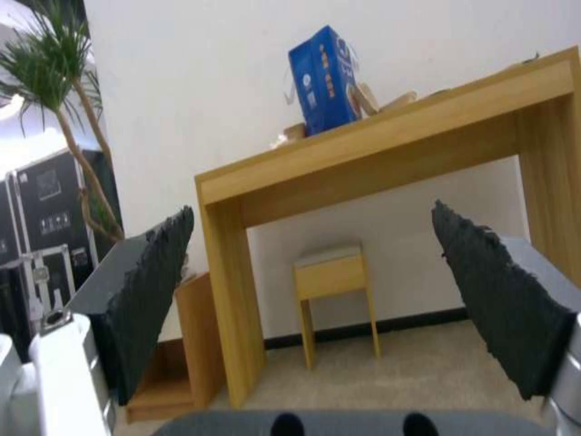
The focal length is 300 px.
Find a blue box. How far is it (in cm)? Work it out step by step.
Position in the image: (321, 67)
Opposite edges: (296, 86), (353, 72)
Size in the image = sqrt((353 - 296)^2 + (86 - 72)^2) = 59 px
Physical size ≈ 24.8 cm
Depth = focal length * physical size / size in the image = 300 * 24.8 / 59 = 126.1 cm
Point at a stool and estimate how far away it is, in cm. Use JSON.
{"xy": [333, 271], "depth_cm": 132.8}
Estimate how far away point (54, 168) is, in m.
2.464
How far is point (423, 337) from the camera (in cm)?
138.6
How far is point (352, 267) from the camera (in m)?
1.308
